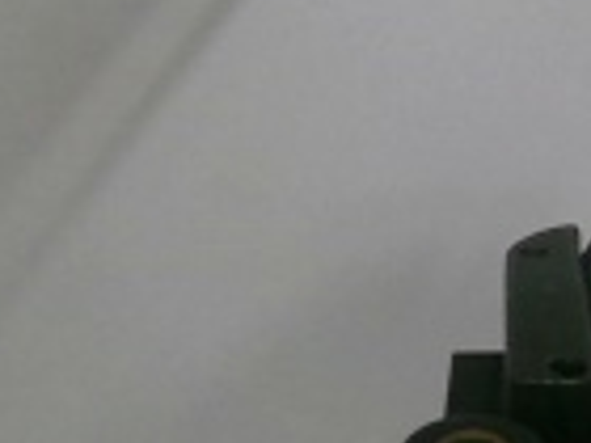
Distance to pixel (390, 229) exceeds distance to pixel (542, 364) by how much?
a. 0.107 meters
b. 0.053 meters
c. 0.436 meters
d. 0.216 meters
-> b
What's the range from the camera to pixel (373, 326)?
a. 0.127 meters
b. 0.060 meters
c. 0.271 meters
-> a
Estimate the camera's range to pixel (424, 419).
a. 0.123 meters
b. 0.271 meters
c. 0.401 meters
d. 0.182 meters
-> a
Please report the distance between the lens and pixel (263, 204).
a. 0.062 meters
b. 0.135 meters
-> b
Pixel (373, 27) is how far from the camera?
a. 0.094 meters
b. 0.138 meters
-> b
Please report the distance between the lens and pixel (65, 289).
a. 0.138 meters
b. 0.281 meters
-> a
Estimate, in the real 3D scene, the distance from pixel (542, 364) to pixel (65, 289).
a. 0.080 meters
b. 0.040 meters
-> a
